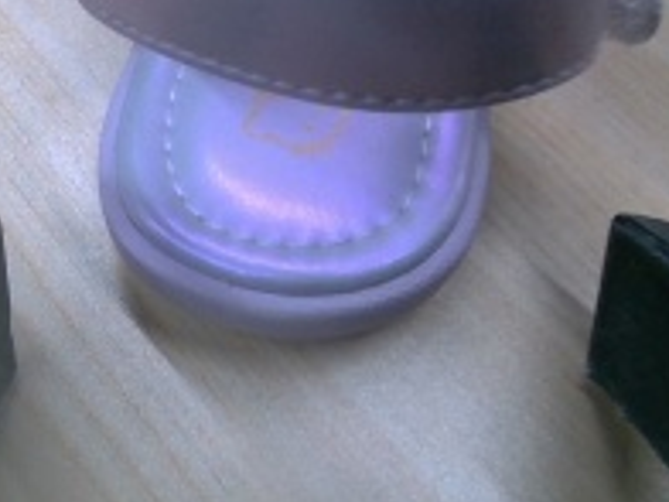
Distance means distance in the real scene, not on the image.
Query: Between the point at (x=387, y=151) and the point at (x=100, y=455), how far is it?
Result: around 5.6 cm
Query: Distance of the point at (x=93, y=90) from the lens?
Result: around 12.1 cm
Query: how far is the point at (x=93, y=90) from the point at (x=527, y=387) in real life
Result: around 8.2 cm
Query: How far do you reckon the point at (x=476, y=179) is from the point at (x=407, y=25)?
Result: around 4.7 cm
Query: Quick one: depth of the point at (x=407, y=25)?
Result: around 6.4 cm
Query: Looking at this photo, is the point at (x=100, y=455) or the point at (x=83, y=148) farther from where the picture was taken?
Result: the point at (x=83, y=148)
